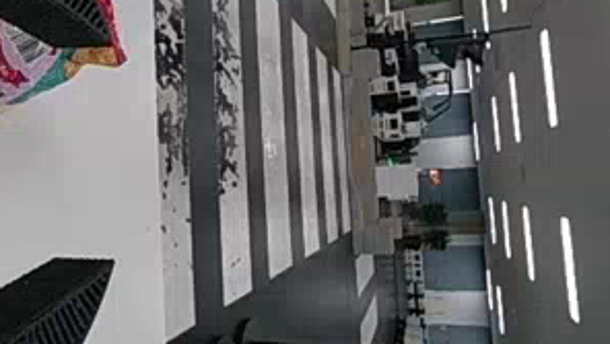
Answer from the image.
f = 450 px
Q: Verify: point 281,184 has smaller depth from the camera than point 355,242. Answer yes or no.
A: Yes.
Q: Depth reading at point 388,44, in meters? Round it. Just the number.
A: 8.3
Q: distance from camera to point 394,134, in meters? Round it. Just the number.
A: 9.2
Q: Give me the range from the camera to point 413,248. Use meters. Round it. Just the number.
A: 14.7
